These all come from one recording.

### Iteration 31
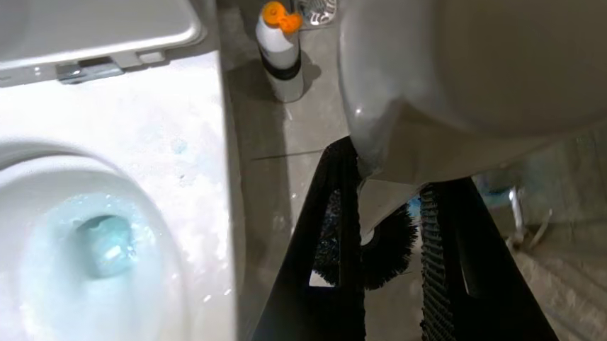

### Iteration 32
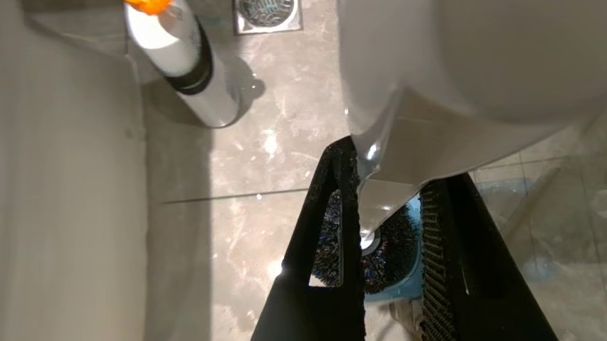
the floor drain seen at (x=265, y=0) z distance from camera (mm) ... 702
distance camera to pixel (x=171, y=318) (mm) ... 619
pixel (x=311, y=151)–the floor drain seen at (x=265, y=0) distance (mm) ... 247
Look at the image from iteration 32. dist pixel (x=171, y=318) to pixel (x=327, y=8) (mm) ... 491
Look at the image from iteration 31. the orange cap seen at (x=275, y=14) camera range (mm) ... 615
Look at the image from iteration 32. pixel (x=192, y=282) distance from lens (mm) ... 625
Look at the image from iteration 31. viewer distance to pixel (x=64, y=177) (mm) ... 526
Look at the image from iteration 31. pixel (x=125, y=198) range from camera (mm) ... 568
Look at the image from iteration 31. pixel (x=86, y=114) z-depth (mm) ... 445
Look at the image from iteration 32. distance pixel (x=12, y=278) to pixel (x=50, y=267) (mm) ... 81
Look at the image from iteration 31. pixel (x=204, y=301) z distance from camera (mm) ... 427
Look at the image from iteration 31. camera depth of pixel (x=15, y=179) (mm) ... 509
